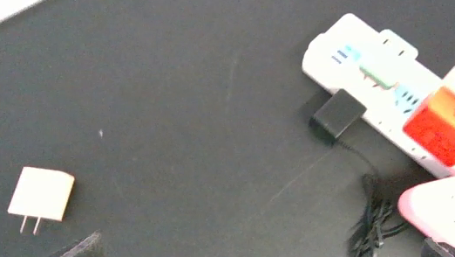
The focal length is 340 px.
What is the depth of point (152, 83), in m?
0.383
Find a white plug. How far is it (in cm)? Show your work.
Location: (40, 196)
Edges: (14, 193), (64, 209)
Apparent size = √((64 − 14)² + (209 − 193)²) = 52 px
Physical size ≈ 4.6 cm
Distance from the camera = focal length × physical size / apparent size = 340 × 4.6 / 52 = 30.1 cm
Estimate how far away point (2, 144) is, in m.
0.354
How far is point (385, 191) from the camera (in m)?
0.345
